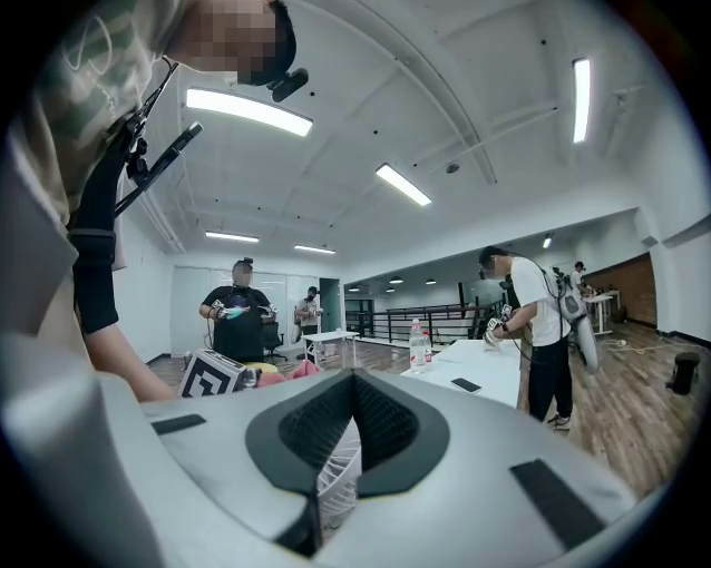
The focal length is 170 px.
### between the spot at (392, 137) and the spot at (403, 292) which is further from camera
the spot at (403, 292)

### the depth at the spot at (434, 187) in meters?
3.0 m

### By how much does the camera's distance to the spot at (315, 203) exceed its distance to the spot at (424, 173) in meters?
1.0 m

